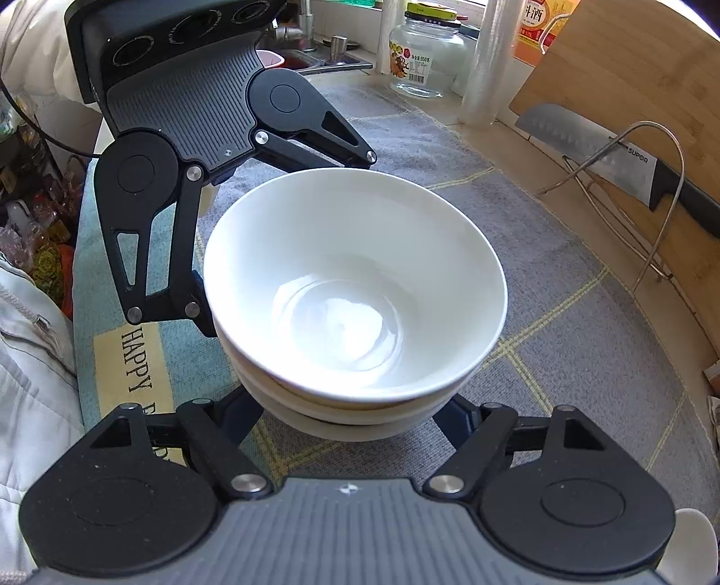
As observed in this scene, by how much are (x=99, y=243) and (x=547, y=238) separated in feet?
1.278

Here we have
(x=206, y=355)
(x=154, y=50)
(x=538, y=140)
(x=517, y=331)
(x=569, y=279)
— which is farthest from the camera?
(x=538, y=140)

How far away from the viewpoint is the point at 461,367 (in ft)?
0.291

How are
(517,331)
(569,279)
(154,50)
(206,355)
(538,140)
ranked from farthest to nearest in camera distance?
(538,140) > (569,279) > (517,331) > (206,355) > (154,50)

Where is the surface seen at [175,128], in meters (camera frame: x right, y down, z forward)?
(-0.077, -0.080, 0.120)

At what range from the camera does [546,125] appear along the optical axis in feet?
0.874

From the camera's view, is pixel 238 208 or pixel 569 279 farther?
pixel 569 279

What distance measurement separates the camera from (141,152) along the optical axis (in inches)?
4.48

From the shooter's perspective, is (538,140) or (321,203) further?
(538,140)

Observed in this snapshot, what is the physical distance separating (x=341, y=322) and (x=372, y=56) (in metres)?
0.653

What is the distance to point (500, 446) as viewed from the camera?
71mm

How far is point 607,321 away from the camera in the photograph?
0.211 meters

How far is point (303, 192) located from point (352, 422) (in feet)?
0.297

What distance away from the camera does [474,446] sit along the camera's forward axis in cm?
7.0

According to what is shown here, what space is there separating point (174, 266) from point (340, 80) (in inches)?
17.78

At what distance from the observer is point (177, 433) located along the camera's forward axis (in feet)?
0.279

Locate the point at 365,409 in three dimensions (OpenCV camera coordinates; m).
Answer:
(0.004, 0.026, 0.081)

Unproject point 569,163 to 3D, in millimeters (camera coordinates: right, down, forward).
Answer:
(229, -149, 266)

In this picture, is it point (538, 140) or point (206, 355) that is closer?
point (206, 355)

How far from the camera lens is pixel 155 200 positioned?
0.121 m

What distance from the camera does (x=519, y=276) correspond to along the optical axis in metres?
0.228

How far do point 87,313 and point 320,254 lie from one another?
0.186 metres

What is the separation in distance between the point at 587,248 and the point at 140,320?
347 millimetres
